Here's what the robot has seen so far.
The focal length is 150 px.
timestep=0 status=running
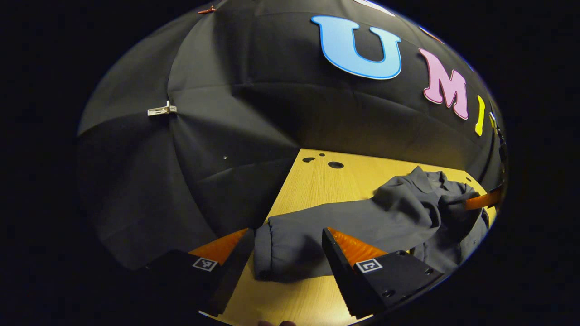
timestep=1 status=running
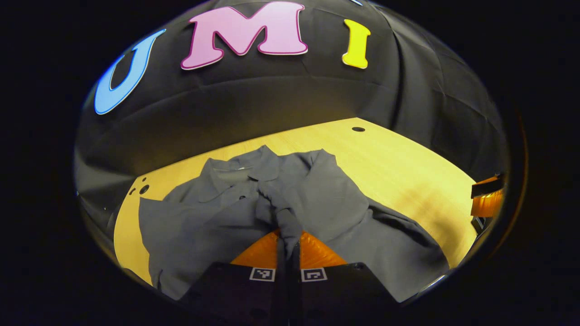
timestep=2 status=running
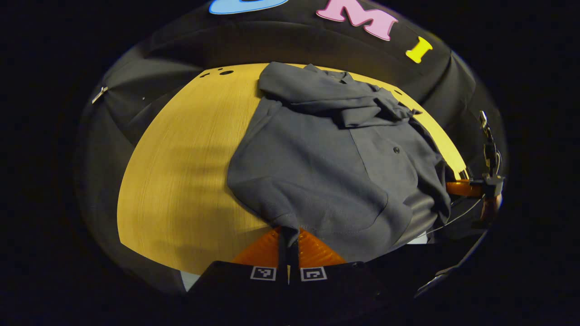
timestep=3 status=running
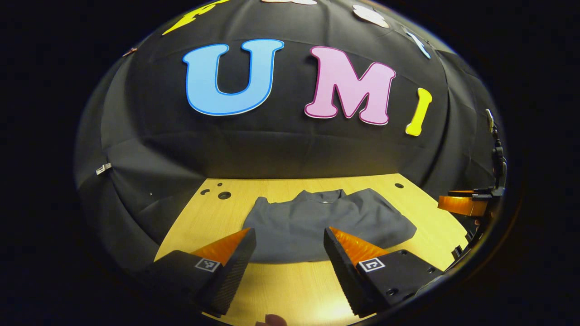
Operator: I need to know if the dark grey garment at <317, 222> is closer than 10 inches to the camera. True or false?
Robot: False
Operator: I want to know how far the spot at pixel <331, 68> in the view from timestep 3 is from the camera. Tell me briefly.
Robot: Its depth is about 13.7 inches.
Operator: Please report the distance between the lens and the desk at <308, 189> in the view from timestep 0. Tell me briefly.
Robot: Estimated at 13.3 inches.
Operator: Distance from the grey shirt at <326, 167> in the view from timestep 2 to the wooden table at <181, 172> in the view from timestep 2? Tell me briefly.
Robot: The distance is about 8.2 inches.
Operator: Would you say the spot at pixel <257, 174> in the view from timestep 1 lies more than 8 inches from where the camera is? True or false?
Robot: True
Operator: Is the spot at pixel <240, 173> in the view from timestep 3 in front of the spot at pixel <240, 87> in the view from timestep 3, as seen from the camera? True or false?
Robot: False
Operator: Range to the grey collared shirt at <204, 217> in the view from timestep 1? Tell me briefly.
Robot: About 8.7 inches.
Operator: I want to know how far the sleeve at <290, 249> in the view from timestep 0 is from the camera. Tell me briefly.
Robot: It's roughly 6.4 inches from the lens.
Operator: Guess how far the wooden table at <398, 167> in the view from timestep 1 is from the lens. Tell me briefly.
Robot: The camera is 12.2 inches from the wooden table at <398, 167> in the view from timestep 1.
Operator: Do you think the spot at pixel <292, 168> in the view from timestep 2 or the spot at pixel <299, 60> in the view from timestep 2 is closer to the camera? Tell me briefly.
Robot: That would be the spot at pixel <292, 168> in the view from timestep 2.
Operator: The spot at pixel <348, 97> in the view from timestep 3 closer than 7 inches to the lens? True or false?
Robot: False
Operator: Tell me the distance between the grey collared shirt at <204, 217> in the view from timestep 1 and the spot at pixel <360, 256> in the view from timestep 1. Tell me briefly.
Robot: 10.6 inches
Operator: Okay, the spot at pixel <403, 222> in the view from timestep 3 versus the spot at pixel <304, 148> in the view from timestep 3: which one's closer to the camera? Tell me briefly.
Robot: The closer one is the spot at pixel <403, 222> in the view from timestep 3.
